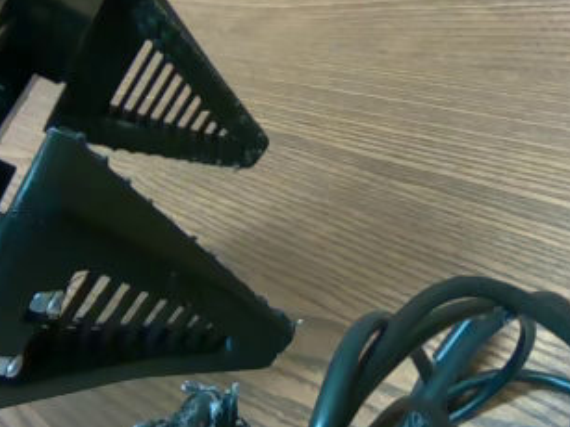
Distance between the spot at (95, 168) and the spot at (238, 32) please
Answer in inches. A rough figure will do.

approx 16 in

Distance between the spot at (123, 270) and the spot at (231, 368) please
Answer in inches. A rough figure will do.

approx 2 in

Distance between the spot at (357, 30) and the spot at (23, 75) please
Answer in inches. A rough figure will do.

approx 12 in

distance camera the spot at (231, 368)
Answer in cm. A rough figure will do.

Estimated at 15 cm.

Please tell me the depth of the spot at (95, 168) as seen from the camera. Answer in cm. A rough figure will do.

I'd say 11 cm.

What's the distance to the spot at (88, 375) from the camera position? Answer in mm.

Looks like 137 mm.

